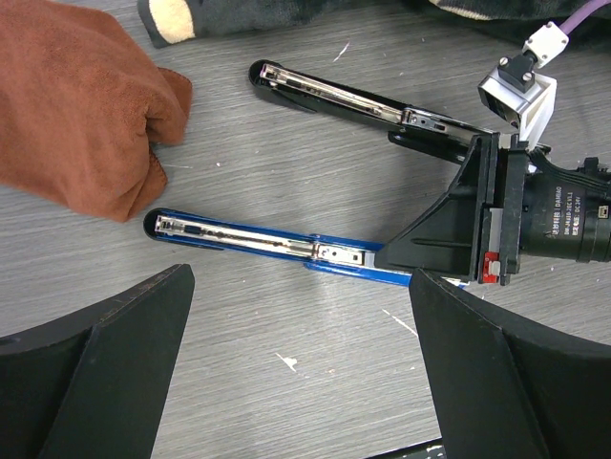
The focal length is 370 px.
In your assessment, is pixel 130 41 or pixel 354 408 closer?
pixel 130 41

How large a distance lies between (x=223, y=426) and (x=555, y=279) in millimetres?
340

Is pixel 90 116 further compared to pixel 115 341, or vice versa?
pixel 90 116

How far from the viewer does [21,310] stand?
31.4cm

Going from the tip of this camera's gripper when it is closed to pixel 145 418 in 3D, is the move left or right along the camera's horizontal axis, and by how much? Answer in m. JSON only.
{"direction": "left", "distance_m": 0.044}

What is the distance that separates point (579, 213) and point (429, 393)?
0.681 feet

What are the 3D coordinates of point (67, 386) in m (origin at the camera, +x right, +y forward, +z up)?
(-0.046, 0.071, -0.030)

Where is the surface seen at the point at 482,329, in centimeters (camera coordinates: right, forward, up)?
(4.3, 9.0, -2.4)

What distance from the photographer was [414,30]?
36.6 centimetres

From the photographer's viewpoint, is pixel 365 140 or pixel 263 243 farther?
pixel 365 140

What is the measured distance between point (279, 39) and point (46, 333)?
1.119 ft

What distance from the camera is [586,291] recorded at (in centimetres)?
36.4

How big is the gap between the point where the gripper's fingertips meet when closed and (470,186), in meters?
0.17

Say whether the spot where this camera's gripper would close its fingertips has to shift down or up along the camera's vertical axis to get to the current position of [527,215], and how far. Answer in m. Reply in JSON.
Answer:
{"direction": "up", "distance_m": 0.026}

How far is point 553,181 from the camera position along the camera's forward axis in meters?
0.23

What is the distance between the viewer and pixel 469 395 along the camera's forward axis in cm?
9.7

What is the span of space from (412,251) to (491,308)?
0.18 metres

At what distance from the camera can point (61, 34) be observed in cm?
25.4

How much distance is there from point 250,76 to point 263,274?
174mm

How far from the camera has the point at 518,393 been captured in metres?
0.07

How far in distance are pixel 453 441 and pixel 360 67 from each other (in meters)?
0.33

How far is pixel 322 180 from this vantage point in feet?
1.14

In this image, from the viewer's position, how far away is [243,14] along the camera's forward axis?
295mm

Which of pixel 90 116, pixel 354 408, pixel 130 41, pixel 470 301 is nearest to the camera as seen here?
pixel 470 301

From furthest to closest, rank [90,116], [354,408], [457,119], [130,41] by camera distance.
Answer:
[457,119] → [354,408] → [130,41] → [90,116]

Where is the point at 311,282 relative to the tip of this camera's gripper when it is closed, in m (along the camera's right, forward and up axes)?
(0.008, 0.190, -0.030)

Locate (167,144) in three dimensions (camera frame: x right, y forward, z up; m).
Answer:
(-0.124, 0.335, 0.077)
